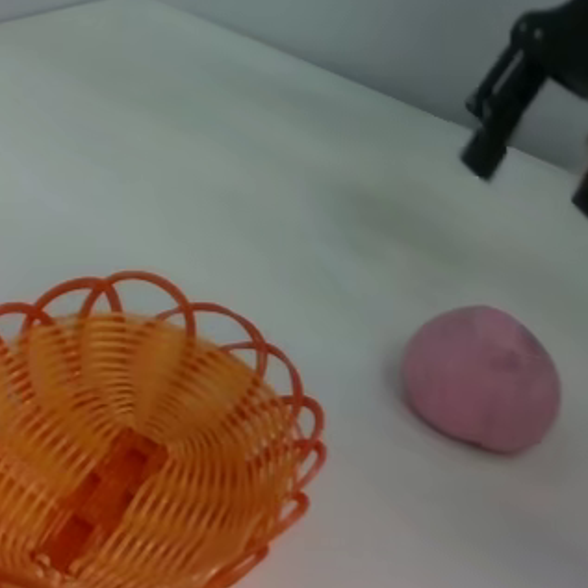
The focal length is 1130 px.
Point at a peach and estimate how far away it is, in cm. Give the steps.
Location: (483, 379)
Edge pixels: (443, 432), (523, 325)
Size in pixels = sqrt((523 - 443)**2 + (432 - 325)**2) = 134 px
Physical size ~ 5.5 cm
Depth = focal length * physical size / size in pixels = 1130 * 5.5 / 134 = 46.4 cm
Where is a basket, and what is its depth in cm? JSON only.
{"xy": [102, 446], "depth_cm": 38.3}
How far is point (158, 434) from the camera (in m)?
0.39
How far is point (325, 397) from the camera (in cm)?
47.2
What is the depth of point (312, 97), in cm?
83.2
